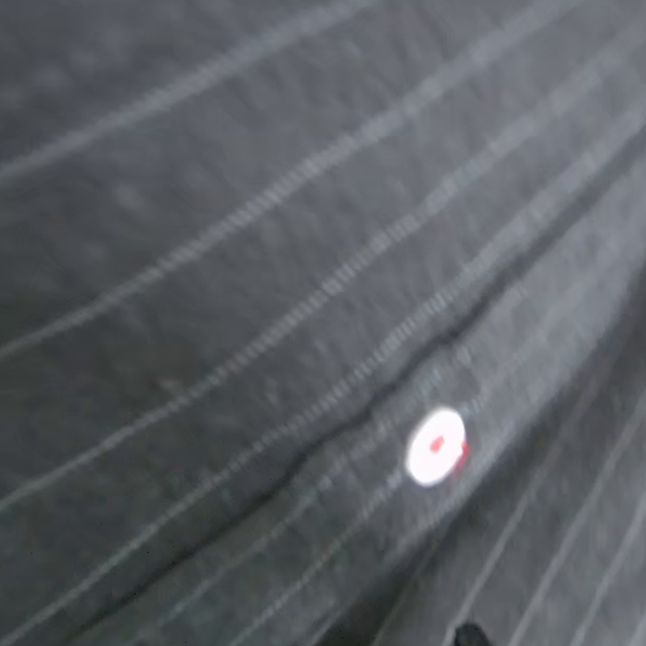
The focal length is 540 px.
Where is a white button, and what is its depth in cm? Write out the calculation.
Location: (438, 445)
Edges: (410, 476), (461, 420)
Size in pixels = √((461 - 410)² + (476 - 420)²) = 76 px
Real size ≈ 1.4 cm
Depth = focal length · real size / size in pixels = 540 · 1.4 / 76 = 9.9 cm
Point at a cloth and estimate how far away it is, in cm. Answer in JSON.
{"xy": [125, 185], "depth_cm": 6.2}
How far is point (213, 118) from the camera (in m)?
0.06
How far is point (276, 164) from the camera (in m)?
0.07
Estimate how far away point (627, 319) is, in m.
0.14
